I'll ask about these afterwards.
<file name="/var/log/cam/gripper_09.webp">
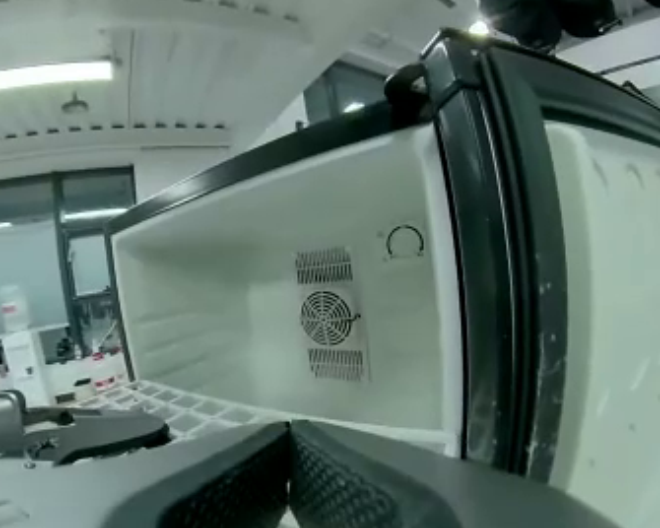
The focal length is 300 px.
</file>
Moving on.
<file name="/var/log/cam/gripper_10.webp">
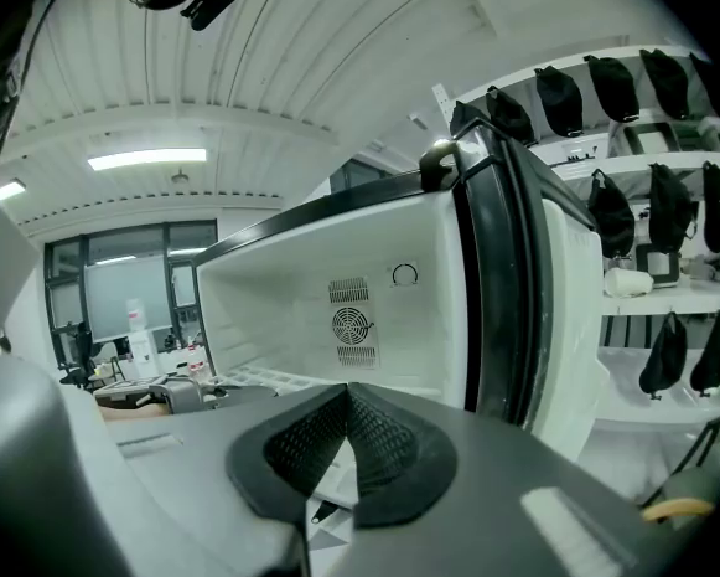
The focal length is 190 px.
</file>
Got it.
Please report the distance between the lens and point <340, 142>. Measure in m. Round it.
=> Maybe 2.0 m.
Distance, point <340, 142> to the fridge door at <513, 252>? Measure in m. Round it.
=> It's about 2.7 m.
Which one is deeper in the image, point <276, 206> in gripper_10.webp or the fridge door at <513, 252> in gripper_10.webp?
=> Point <276, 206> in gripper_10.webp, it's more distant.
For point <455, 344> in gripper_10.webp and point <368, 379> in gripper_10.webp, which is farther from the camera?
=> It's point <368, 379> in gripper_10.webp.
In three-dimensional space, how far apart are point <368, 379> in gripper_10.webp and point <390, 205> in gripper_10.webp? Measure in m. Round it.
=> Somewhere around 0.4 m.
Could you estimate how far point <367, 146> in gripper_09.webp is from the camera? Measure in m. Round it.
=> Depth: 0.2 m.
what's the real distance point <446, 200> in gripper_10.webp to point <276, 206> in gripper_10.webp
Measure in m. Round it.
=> About 4.1 m apart.
